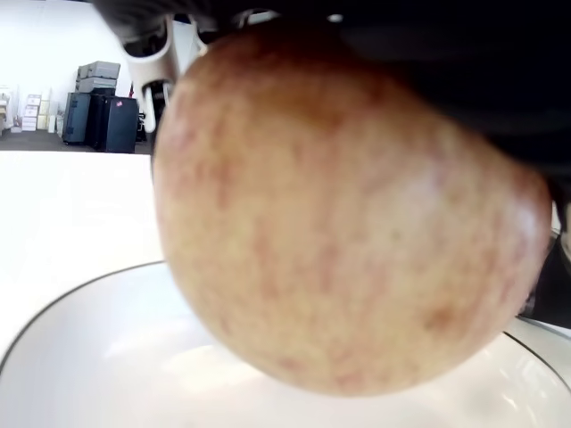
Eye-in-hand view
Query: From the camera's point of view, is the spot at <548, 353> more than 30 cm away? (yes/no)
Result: No.
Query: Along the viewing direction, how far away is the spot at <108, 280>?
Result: 11.7 cm.
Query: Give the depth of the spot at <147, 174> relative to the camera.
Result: 47.7 cm.
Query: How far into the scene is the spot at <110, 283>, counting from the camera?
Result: 11.7 cm.
